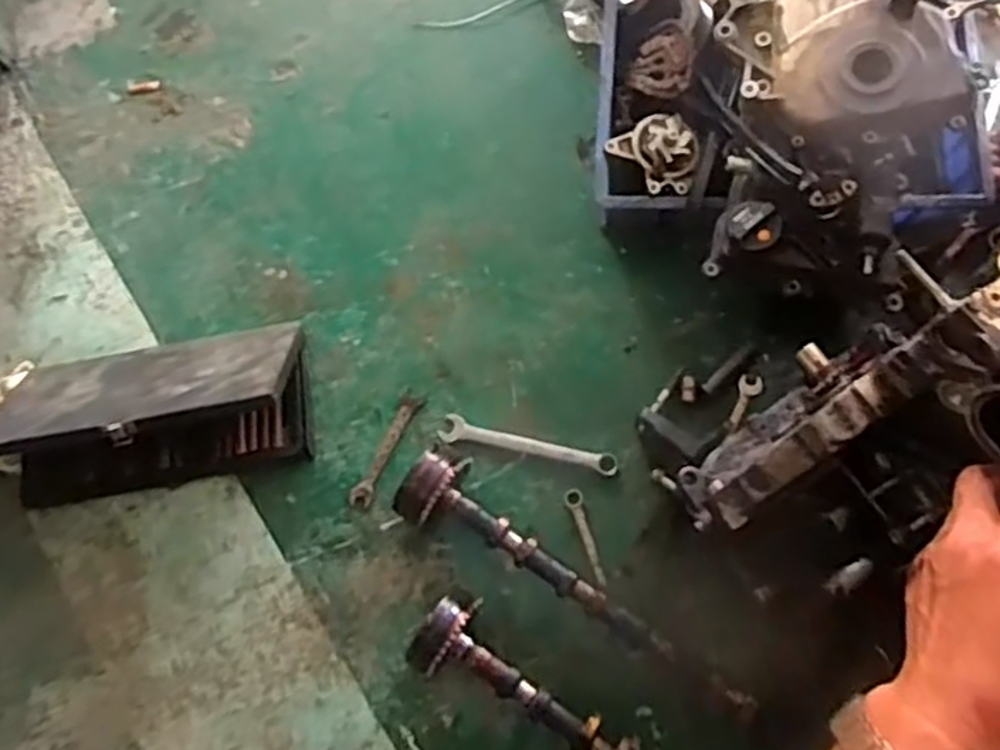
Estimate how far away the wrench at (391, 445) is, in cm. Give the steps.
Opposite edges: (414, 395), (355, 509)
True size parallel to the image plane ≈ 14.5 cm
Apparent size = √((414 - 355)² + (509 - 395)²) = 128 px
Focal length ≈ 860 px
Distance from the camera = focal length · true size / apparent size = 860 · 14.5 / 128 = 97.4 cm
